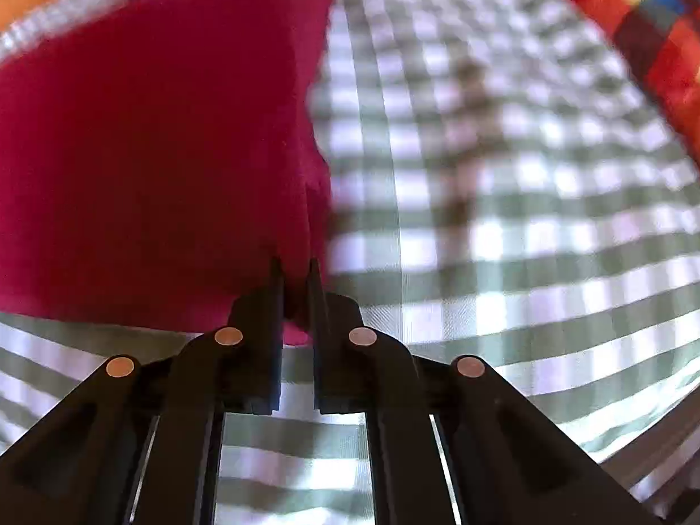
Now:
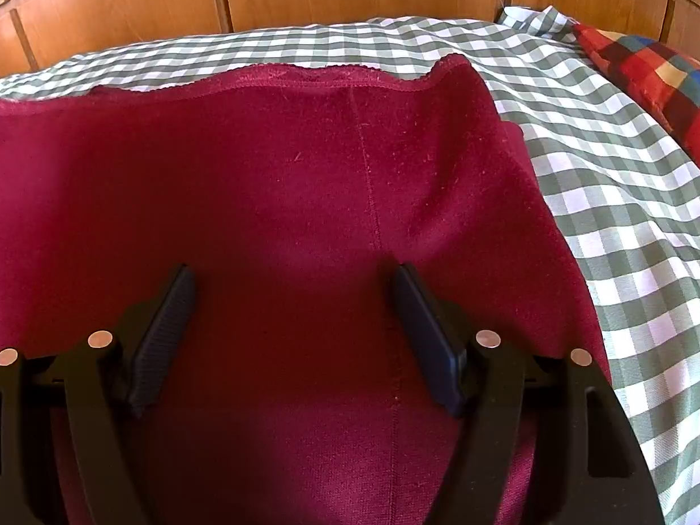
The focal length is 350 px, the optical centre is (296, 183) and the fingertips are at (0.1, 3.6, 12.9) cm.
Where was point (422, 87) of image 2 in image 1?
out of view
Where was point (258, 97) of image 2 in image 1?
[132, 17]
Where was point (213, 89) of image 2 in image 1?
[109, 17]
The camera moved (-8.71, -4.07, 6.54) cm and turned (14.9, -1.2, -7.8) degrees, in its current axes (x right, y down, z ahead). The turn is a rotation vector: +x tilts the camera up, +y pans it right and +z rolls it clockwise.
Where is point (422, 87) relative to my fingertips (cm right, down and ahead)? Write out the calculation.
In image 1: out of view, so can't triangulate
Depth: about 17.6 cm
Right of the camera: about 6.9 cm
Down from the camera: about -5.2 cm
From the fingertips = (right, down, depth) - fingertips = (6.9, -5.2, 17.6) - (0.1, 3.6, 12.9) = (6.8, -8.8, 4.7) cm
Between the fingers? no
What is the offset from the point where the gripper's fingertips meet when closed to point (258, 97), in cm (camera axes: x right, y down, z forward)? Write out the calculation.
In image 1: (132, 17)
Lens distortion: too large to triangulate
Depth: about 17.2 cm
Right of the camera = (x - centre x) * depth / focal length = (258 - 296) * 17.2 / 350 = -1.9 cm
Down from the camera = (y - centre y) * depth / focal length = (97 - 183) * 17.2 / 350 = -4.2 cm
From the fingertips = (right, down, depth) - fingertips = (-1.9, -4.2, 17.2) - (0.1, 3.6, 12.9) = (-2.0, -7.8, 4.3) cm
Between the fingers? no
